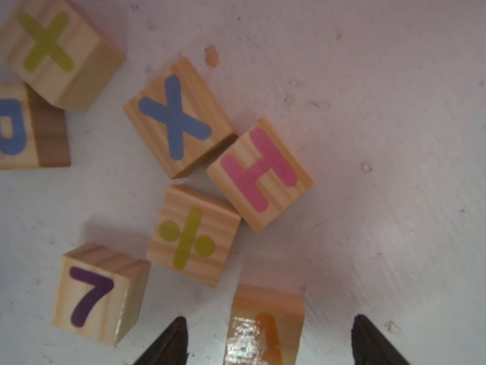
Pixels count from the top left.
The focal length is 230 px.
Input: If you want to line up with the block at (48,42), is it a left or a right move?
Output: Pretty sure it's left.
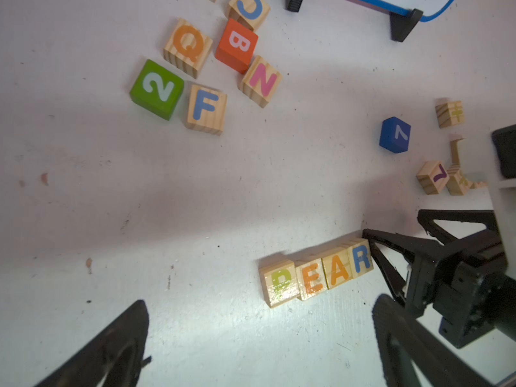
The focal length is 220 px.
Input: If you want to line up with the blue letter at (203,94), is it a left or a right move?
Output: Pretty sure it's left.
